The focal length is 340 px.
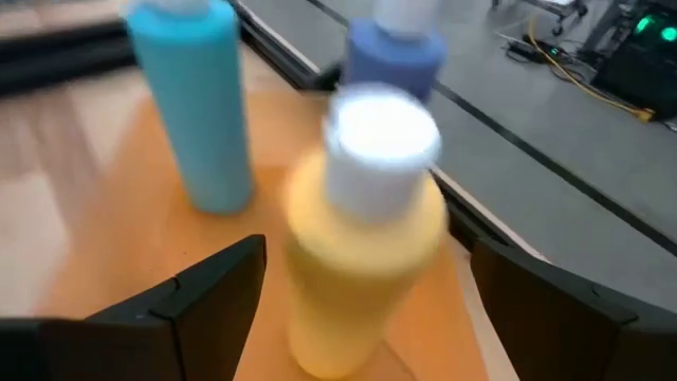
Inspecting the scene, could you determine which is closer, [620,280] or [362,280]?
[362,280]

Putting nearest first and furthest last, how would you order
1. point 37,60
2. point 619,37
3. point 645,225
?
point 37,60 < point 645,225 < point 619,37

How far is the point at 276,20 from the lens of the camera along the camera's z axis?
227.1 cm

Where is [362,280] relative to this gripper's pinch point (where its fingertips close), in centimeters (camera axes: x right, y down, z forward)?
(-0.4, 0.6, -1.4)

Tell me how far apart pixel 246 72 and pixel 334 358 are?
31.8 cm

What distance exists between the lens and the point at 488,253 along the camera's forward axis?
9.5 centimetres

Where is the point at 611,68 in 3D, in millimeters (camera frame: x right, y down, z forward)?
(1685, -768, 2100)

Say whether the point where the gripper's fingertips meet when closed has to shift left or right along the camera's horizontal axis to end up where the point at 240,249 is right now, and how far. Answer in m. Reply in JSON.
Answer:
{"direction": "left", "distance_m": 0.037}

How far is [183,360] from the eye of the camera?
6.2 cm

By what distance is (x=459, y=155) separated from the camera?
1.617 meters

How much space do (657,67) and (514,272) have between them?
8.737 ft

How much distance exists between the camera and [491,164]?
5.258 feet

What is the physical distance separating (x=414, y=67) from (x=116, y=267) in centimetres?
22.0

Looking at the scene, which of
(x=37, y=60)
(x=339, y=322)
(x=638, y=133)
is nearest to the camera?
(x=339, y=322)

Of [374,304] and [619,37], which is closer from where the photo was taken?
[374,304]

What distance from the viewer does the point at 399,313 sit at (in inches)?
8.78

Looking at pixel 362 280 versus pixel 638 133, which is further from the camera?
pixel 638 133

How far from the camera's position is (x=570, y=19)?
2.731m

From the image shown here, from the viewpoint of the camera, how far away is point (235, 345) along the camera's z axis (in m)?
0.084

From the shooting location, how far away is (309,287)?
0.368ft

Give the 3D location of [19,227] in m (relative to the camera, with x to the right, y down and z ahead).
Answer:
(-0.220, 0.024, 0.235)

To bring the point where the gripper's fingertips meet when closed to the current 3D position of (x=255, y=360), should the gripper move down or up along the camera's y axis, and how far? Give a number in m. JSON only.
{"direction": "down", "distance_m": 0.078}

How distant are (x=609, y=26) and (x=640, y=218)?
1.458 metres

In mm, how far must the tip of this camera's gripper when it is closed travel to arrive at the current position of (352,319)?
29

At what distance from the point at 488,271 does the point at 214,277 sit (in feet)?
0.235

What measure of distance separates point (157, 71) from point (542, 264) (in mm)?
176

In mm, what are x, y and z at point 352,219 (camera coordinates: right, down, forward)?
(4, 7, 93)
